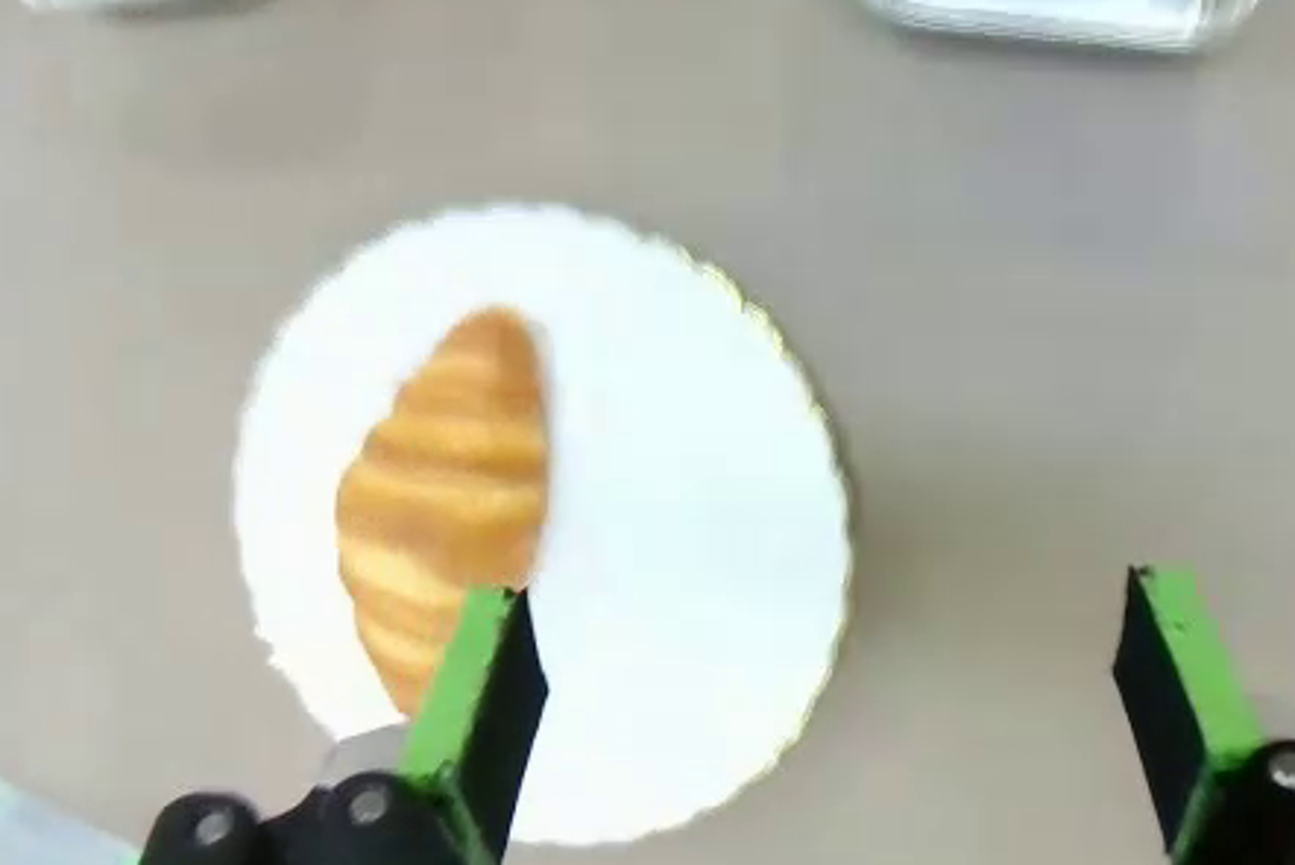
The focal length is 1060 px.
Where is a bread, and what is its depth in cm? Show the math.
Pixel: (443, 488)
Edges: (369, 437), (528, 571)
Apparent span = √((528 - 369)² + (571 - 437)²) = 208 px
True span ≈ 6.8 cm
Depth = focal length · true span / apparent span = 1060 · 6.8 / 208 = 34.7 cm
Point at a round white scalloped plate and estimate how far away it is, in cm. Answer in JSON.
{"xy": [692, 582], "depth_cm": 33.4}
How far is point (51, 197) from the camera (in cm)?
38.7
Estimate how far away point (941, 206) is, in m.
0.33
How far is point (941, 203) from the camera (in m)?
0.33
